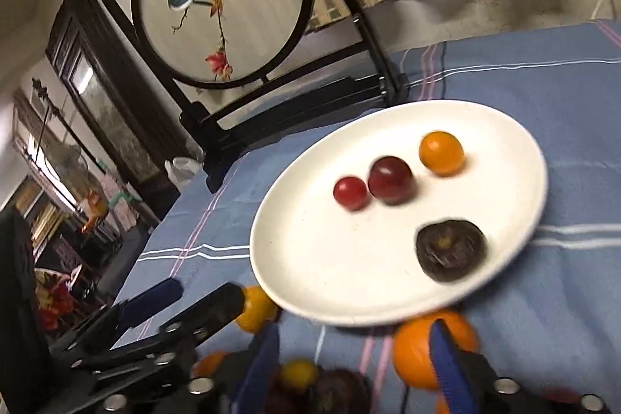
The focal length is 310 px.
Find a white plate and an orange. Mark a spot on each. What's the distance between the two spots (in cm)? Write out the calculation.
White plate: pixel (329, 263), depth ≈ 25.1 cm
Orange: pixel (442, 154), depth ≈ 23.6 cm
Gap across the image ≈ 12.6 cm
Depth gap = 25.1 - 23.6 = 1.5 cm
Straight-line distance = sqrt(gap across the image^2 + depth gap^2) = sqrt(12.6^2 + 1.5^2) = 12.7 cm
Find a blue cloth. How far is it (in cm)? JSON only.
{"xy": [587, 293], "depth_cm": 14.6}
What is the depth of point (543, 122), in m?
0.251
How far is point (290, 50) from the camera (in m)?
0.355
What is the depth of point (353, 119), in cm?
42.7
